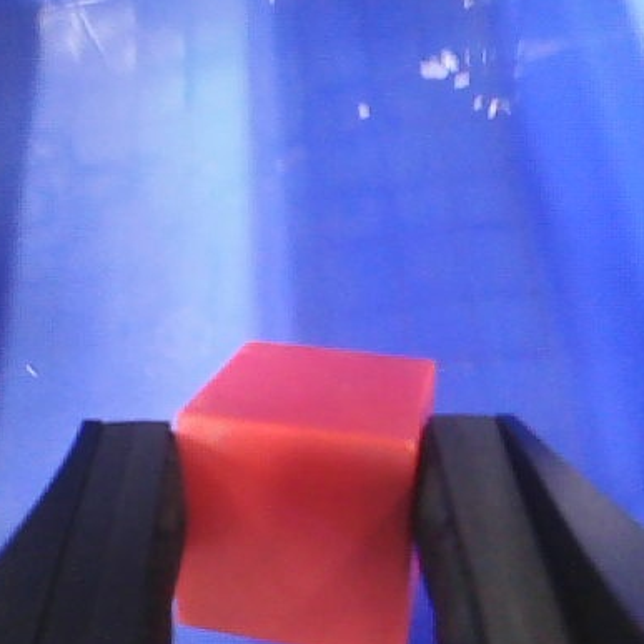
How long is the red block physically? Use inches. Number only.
1.8
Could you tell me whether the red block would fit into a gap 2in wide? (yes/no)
Yes.
